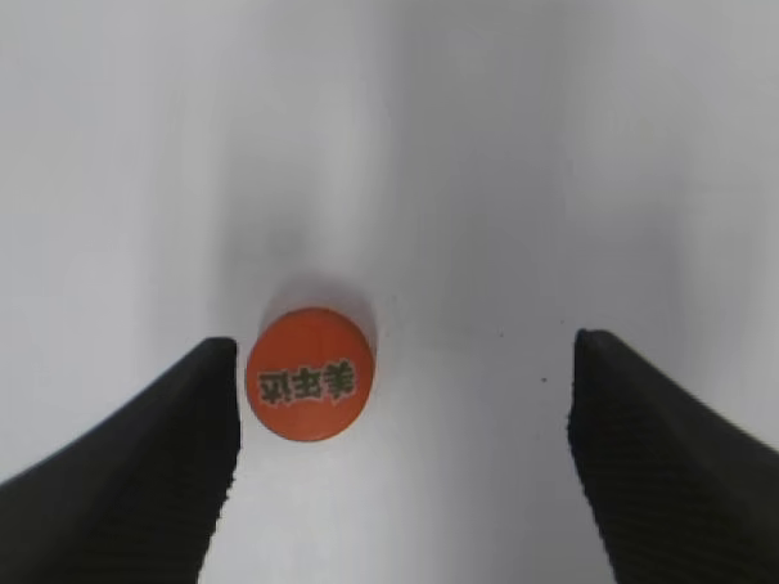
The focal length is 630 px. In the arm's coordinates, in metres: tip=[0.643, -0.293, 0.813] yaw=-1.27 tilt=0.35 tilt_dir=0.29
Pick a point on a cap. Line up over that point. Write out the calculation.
Cap: at (310, 373)
Going straight down, the gripper lands at: (405, 349)
Offset right in the image ≈ -0.021 m
Offset up in the image ≈ -0.002 m
Image right, in the arm's axes = (cos(yaw), sin(yaw)) = (cos(-1.27), sin(-1.27)) = (0.296, -0.955)
Image up, in the arm's axes = (-sin(yaw), cos(yaw)) = (0.955, 0.296)
Move = offset right × image right + offset up × image up = -0.021 × (0.296, -0.955) + (-0.002) × (0.955, 0.296) = (-0.008, 0.019) m
New position = tip + move = (0.643, -0.293) + (-0.008, 0.019) = (0.635, -0.274) m
Length of the move = √((-0.008)² + 0.019²) = 0.021 m
Lined up to begin with (within 0.02 m)? 0.021 ≥ 0.02, so no
